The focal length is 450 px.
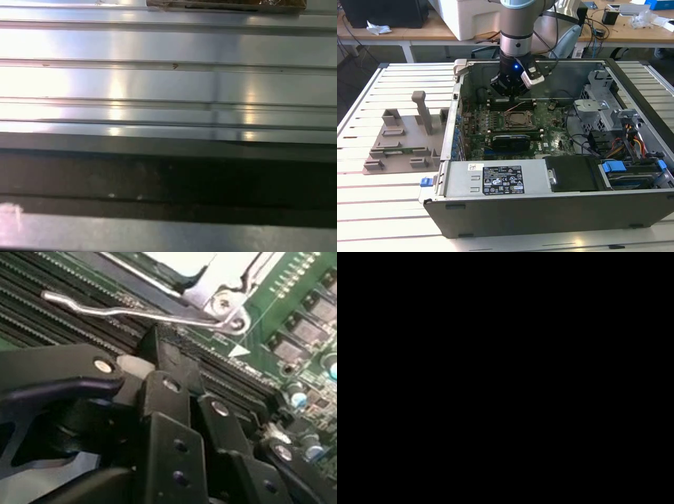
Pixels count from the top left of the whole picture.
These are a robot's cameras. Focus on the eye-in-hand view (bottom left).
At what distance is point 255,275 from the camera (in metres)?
0.17

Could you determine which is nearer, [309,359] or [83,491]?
[83,491]

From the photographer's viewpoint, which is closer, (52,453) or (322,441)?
(52,453)

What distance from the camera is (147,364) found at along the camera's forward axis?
0.458 ft

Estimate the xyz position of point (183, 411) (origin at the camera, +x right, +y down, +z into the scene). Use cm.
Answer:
(0.4, 0.9, 11.8)

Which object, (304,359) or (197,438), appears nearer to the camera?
(197,438)

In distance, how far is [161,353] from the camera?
0.14 m

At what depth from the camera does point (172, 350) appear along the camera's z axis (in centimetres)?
15.1

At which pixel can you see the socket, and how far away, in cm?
[223,256], 16.2 cm

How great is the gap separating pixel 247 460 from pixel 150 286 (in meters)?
0.09

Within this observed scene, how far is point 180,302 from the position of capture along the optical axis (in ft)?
0.58

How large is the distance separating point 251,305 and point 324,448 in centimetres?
8.8

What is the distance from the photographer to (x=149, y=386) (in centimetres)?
11.9

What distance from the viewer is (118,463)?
0.346 ft

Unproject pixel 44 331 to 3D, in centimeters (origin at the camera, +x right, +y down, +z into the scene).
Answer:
(-5.0, -1.9, 17.8)

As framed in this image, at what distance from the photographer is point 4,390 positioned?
3.42 inches

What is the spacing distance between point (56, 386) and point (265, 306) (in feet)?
0.35

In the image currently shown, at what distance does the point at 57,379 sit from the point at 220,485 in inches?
1.74
